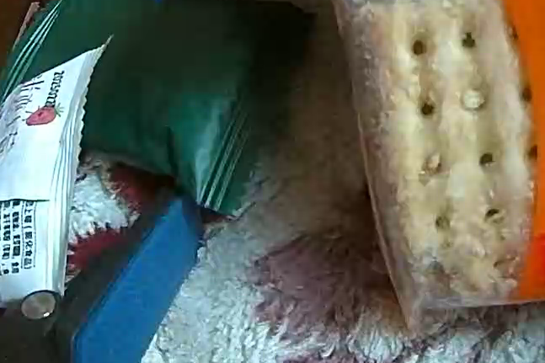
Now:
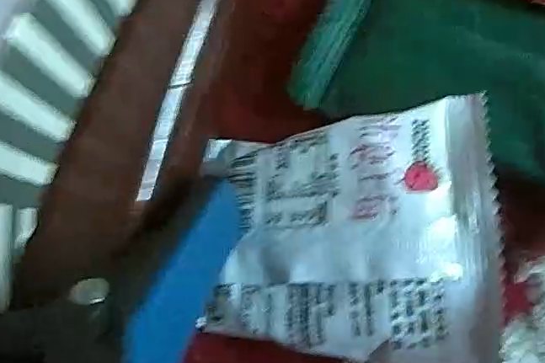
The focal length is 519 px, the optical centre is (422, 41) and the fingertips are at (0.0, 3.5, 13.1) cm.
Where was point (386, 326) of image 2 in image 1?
out of view
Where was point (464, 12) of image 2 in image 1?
[107, 6]
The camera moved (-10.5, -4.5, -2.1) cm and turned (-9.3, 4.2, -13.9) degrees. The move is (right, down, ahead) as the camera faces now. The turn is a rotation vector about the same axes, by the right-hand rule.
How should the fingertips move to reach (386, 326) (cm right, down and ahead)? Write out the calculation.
Match in image 1: out of view, so can't triangulate
Depth by eye ≈ 9.6 cm
Right of the camera ≈ -0.7 cm
Down from the camera ≈ 5.9 cm
Offset = (right, down, depth) - fingertips = (-0.7, 5.9, 9.6) - (0.0, 3.5, 13.1) = (-0.7, 2.4, -3.5) cm
Between the fingers? maybe
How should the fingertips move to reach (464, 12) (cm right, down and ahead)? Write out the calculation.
Match in image 1: (107, 6)
Lens distortion: too large to triangulate
Depth by eye ≈ 14.1 cm
Right of the camera = (x - centre x) · depth / focal length = (464 - 422) · 14.1 / 519 = 1.1 cm
Down from the camera = (y - centre y) · depth / focal length = (12 - 41) · 14.1 / 519 = -0.8 cm
Offset = (right, down, depth) - fingertips = (1.1, -0.8, 14.1) - (0.0, 3.5, 13.1) = (1.1, -4.3, 1.0) cm
Between the fingers? no
